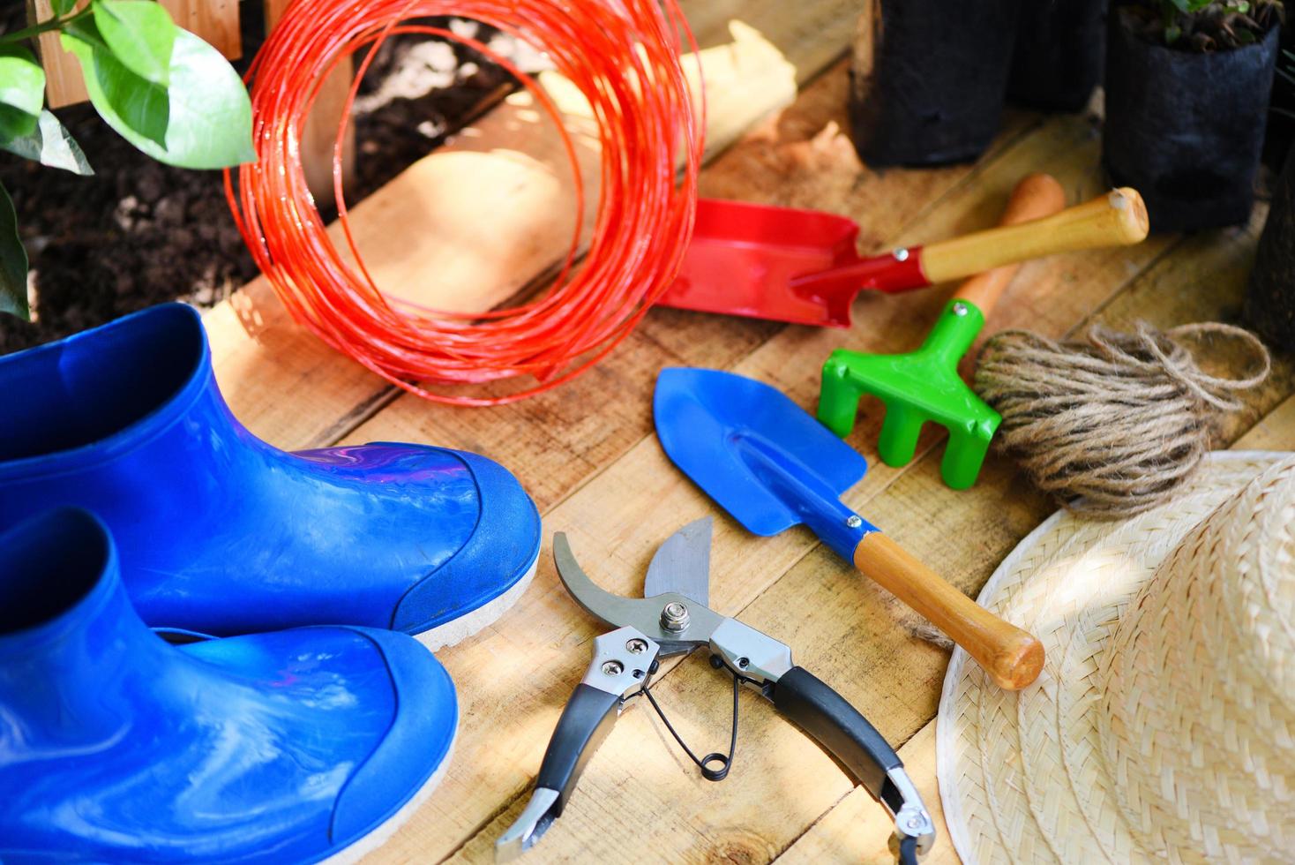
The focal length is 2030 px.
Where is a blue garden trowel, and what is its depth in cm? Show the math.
Position in the image: (808, 492)
Edge pixels: (661, 376), (1037, 675)
Size in pixels = √((1037 − 661)² + (675 − 376)²) = 480 px
Physical size ≈ 20.4 cm
Depth = focal length × physical size / size in pixels = 2030 × 20.4 / 480 = 86.3 cm
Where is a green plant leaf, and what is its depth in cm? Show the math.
Position in the image: (174, 108)
Edge pixels: (65, 43), (254, 152)
Size in pixels = √((254 − 65)² + (152 − 43)²) = 218 px
Physical size ≈ 7.3 cm
Depth = focal length × physical size / size in pixels = 2030 × 7.3 / 218 = 68.0 cm
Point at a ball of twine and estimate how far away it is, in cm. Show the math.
Position in the image: (1110, 410)
Edge pixels: (988, 402), (1265, 377)
Size in pixels = √((1265 − 988)² + (402 − 377)²) = 278 px
Physical size ≈ 11.6 cm
Depth = focal length × physical size / size in pixels = 2030 × 11.6 / 278 = 84.7 cm
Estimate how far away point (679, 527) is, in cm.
85.4
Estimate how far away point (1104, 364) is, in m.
0.856
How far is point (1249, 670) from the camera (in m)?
0.692
